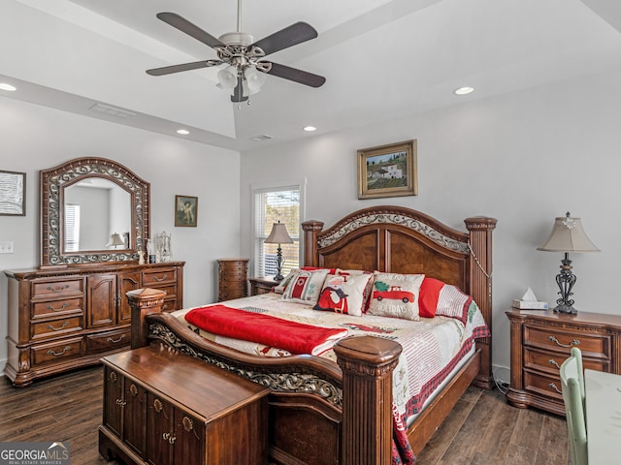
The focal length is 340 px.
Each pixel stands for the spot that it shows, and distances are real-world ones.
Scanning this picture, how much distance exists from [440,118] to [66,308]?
4.25 meters

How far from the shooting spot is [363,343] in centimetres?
140

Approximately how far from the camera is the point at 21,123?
3.43m

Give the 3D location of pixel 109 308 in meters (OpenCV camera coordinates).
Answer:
(-2.18, 0.83, 3.71)

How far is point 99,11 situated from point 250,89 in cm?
178

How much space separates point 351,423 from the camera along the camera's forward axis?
1.37m

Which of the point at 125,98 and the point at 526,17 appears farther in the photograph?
the point at 125,98

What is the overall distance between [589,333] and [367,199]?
2375 millimetres

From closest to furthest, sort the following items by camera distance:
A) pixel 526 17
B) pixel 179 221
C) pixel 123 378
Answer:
pixel 123 378 < pixel 526 17 < pixel 179 221

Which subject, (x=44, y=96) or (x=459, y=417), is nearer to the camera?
(x=459, y=417)

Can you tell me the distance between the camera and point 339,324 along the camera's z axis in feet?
8.84

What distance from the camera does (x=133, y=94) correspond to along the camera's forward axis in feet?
11.7

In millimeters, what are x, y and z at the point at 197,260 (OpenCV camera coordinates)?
(-1648, 403, 4977)

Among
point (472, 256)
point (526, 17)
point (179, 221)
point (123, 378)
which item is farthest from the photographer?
point (179, 221)

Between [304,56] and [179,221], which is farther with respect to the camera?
[179,221]

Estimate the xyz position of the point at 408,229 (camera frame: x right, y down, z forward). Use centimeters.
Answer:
(104, -4, 361)

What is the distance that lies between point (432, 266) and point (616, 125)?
1845 millimetres

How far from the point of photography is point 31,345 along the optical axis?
3.19m

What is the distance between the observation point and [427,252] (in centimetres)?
349

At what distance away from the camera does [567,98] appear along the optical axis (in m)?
2.90

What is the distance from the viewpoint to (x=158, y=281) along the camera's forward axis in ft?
13.5

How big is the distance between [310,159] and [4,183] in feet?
10.8

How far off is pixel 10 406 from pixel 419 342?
3290mm
